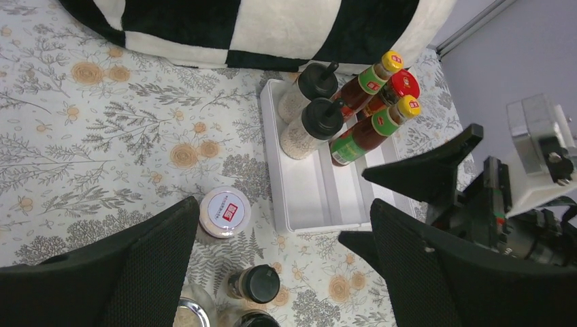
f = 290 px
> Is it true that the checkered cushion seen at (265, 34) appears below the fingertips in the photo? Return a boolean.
False
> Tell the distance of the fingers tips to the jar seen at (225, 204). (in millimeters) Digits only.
213
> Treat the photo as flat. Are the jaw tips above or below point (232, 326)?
Above
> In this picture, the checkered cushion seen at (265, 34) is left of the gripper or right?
left
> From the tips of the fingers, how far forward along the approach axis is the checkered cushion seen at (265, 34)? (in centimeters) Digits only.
36.4
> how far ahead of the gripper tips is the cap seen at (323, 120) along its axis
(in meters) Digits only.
0.251
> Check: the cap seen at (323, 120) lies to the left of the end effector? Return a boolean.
False
